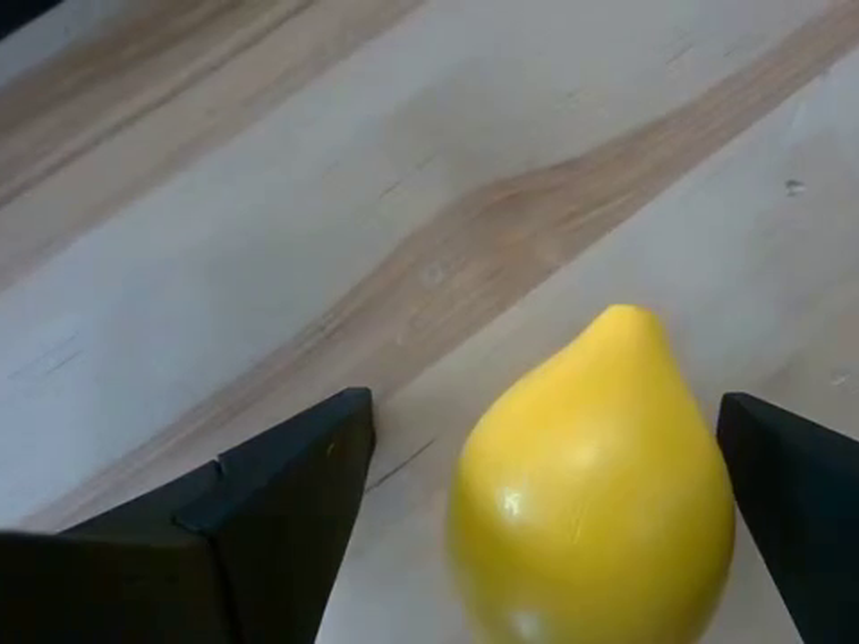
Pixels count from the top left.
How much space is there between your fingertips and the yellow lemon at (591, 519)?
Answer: 3.2 centimeters
